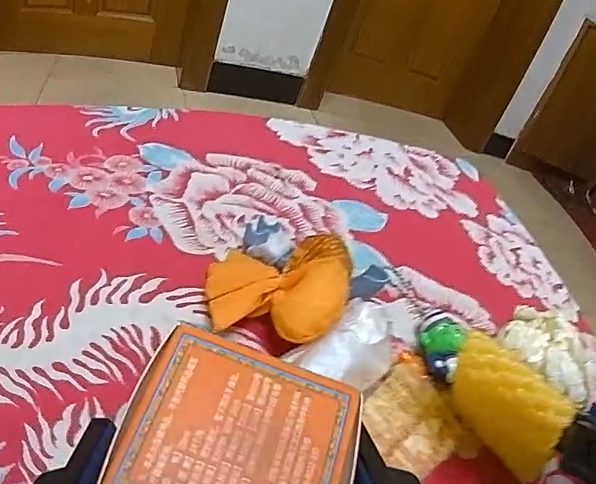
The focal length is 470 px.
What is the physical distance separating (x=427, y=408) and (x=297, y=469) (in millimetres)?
117

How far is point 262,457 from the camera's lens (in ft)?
0.280

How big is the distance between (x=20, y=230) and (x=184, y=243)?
85mm

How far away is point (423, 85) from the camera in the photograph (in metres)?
2.133

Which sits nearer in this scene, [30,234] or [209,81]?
[30,234]

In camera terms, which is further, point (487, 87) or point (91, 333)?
point (487, 87)

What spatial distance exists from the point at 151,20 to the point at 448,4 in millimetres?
1266

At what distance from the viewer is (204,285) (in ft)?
0.718

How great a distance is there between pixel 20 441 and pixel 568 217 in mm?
2446

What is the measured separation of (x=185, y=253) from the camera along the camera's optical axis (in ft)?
0.755

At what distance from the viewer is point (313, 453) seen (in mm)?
89

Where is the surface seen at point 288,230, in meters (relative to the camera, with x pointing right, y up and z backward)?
(-0.006, 0.006, -0.271)

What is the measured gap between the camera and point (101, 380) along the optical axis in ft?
0.537

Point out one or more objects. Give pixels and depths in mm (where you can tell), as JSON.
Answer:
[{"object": "orange wrapper", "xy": [291, 285], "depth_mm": 196}, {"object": "table", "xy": [101, 201], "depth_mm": 238}, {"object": "orange box", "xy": [238, 445], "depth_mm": 86}, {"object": "clear plastic bag", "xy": [352, 346]}]

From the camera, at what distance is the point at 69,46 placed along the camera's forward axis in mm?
1590

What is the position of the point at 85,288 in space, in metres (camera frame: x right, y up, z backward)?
(-0.094, -0.019, -0.194)

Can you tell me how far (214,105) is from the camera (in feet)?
5.210

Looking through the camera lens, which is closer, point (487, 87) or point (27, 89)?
point (27, 89)
